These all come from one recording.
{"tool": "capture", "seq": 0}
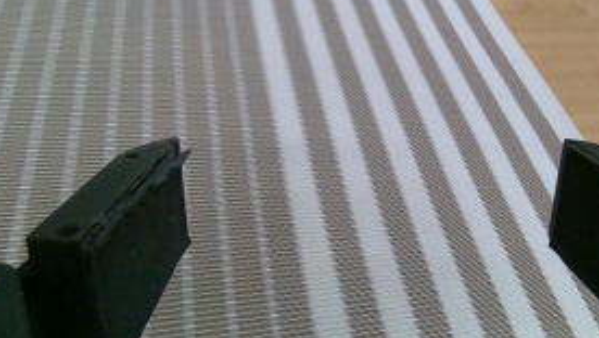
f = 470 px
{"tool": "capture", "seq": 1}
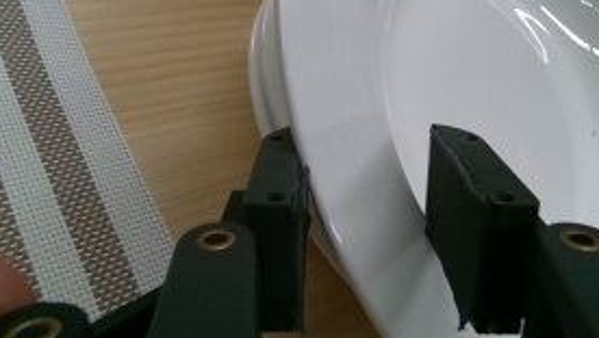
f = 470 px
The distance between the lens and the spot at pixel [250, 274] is 6.3 cm.
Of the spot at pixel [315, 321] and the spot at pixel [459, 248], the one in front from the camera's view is the spot at pixel [459, 248].
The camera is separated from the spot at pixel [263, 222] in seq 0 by 17.0 cm.
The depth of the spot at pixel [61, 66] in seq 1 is 16.6 cm.
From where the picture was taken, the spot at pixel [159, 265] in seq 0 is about 8.5 cm away.
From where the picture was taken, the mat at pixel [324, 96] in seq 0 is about 20.9 cm away.
